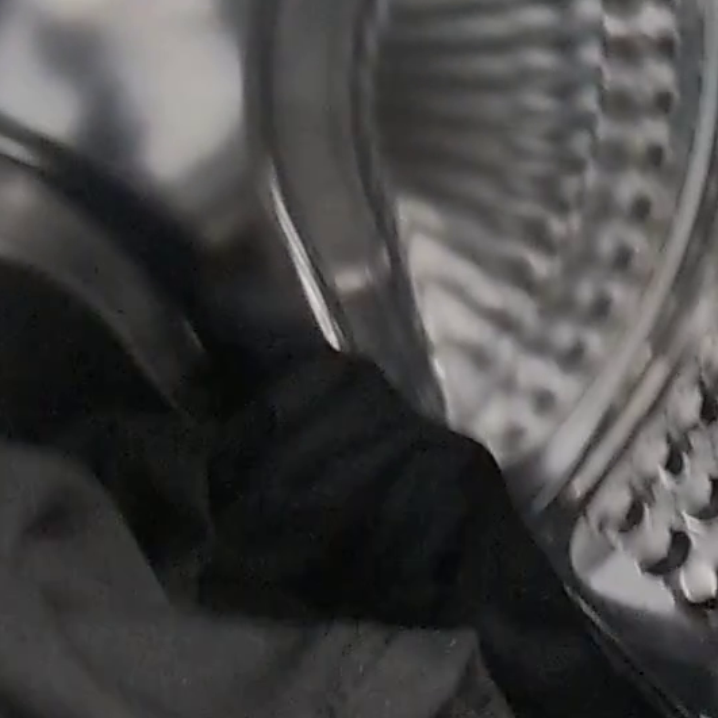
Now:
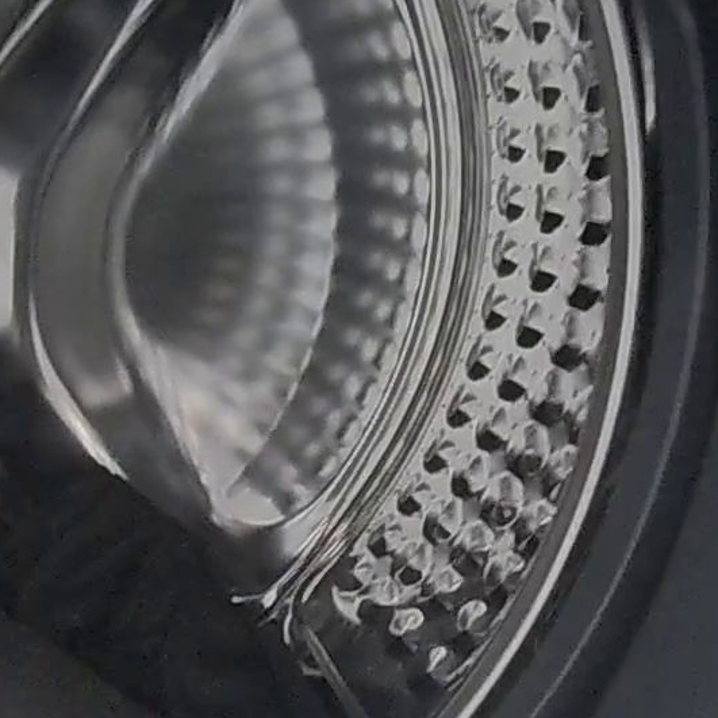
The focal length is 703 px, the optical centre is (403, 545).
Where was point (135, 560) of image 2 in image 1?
[395, 471]
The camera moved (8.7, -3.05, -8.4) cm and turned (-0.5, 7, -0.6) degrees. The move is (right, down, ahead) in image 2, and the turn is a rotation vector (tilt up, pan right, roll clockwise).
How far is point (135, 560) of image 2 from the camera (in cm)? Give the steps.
Same point in image 1: (395, 471)
Lens distortion: too large to triangulate
Depth by eye: about 29.0 cm
